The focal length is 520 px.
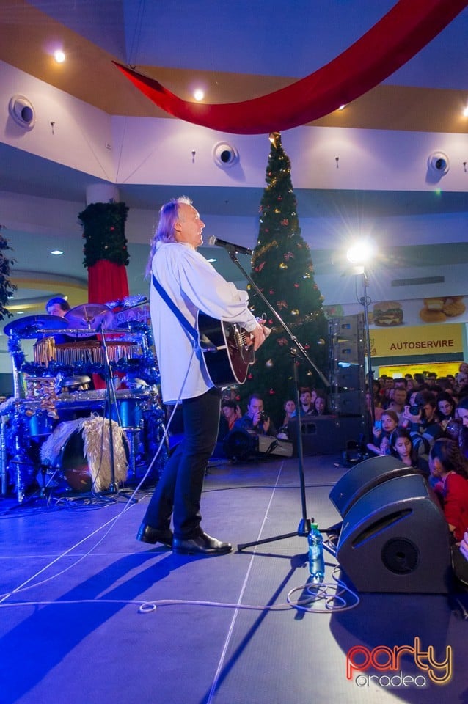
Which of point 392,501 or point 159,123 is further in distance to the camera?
point 159,123

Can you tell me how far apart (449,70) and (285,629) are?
34.8 ft

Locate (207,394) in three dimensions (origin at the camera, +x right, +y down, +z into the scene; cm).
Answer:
(-14, 22, 271)

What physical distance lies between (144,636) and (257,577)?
0.67 m

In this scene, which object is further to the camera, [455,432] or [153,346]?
[153,346]

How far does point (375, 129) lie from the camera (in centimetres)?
1104

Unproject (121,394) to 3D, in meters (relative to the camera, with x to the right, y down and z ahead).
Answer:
(-1.13, 0.43, 5.27)

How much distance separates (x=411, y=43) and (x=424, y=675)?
678 centimetres

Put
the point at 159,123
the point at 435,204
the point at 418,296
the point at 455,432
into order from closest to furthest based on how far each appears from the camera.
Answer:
the point at 455,432, the point at 159,123, the point at 435,204, the point at 418,296

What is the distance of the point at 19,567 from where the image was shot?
267 cm

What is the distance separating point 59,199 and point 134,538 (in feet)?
29.7

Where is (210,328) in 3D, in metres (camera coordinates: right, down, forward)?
(-0.12, -0.12, 2.64)

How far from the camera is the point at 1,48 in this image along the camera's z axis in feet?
24.8

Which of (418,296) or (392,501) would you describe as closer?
(392,501)

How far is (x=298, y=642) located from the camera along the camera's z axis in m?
1.67

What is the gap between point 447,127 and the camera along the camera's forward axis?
11.2 meters

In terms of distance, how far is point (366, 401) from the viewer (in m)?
7.09

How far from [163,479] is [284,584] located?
0.92 metres

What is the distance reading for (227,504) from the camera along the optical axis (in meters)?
4.01

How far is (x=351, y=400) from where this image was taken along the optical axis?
25.6 feet

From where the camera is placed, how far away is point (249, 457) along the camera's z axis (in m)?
6.74

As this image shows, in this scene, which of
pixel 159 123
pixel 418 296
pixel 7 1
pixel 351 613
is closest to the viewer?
pixel 351 613

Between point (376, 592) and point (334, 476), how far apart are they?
317cm
